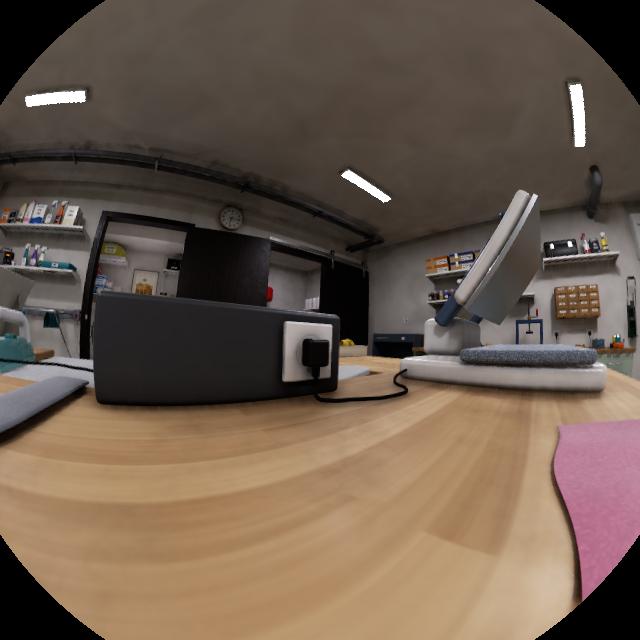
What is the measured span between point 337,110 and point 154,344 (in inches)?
65.31

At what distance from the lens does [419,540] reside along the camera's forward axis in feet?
0.209

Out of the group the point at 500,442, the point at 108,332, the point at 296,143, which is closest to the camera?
the point at 500,442

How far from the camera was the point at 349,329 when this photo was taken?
131.03 inches

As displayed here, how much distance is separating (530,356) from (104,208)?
9.817 ft

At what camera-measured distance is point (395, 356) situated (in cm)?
312.6

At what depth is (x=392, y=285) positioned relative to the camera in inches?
129.89

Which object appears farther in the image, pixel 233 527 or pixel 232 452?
pixel 232 452

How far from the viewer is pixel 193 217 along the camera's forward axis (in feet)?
6.721

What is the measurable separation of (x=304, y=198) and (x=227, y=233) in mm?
889

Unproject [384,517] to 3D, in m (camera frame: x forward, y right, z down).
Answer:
(0.085, 0.033, 0.100)

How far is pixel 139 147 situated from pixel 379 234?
3.007m

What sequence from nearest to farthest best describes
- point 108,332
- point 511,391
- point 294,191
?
point 108,332 < point 511,391 < point 294,191

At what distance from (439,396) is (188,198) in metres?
2.732

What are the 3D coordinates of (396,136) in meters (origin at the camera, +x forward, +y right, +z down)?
(1.251, 0.555, -1.331)

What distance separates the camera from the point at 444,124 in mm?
1022

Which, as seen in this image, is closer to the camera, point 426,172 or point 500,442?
point 500,442

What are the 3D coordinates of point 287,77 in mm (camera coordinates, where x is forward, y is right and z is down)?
(798, -186, -1391)

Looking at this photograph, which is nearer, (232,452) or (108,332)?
(232,452)

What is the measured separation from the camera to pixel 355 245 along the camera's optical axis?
3253mm

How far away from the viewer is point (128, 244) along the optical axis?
260.2 centimetres

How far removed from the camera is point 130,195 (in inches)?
62.09

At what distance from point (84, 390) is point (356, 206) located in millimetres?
2645
